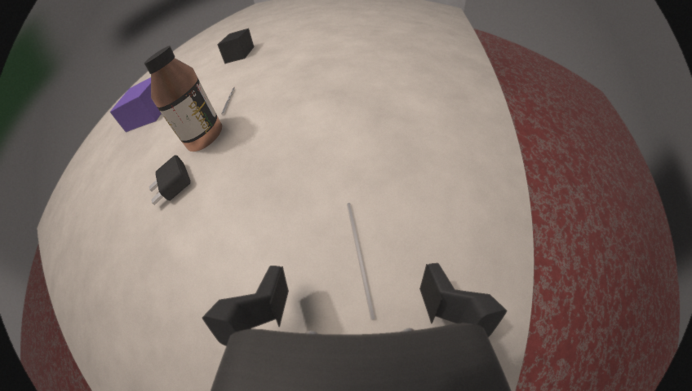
From the viewpoint of this photo, the box at (136, 107) is 233 millimeters away.
From the lens, the bottle at (182, 100) is about 163 millimeters away.
Comparing the block at (236, 46) and pixel (420, 15), the more distant object is pixel (420, 15).
The distance from the camera to the charger at (170, 179) is 171 millimeters.
Pixel (280, 169) has a depth from the camera of 192 millimeters.
Pixel (357, 157) sits 194 millimeters from the camera.
Depth-wise, of pixel (397, 5) and pixel (453, 123), the nearer is pixel (453, 123).
